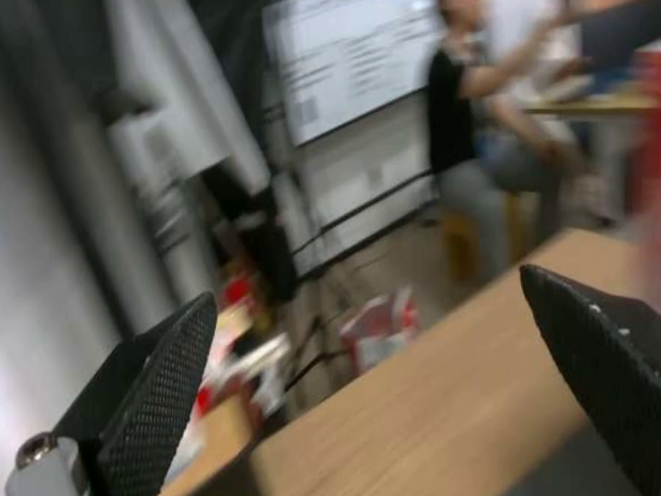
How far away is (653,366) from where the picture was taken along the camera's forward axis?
0.07 meters

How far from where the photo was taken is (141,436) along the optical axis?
0.08 meters

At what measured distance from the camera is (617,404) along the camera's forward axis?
8.0cm

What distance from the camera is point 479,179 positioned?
1627 millimetres

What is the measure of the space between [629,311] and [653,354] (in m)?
0.01

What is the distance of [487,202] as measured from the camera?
1573 mm

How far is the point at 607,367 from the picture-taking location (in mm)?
83

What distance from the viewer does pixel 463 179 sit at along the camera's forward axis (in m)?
1.65

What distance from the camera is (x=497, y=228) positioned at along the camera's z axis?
156.2 centimetres

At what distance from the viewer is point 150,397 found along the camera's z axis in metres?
0.08

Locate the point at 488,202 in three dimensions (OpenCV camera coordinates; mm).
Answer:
(680, -147, 1571)

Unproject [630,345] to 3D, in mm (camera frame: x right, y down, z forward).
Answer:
(64, 16, 77)

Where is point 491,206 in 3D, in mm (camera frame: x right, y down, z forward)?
(689, -132, 1563)
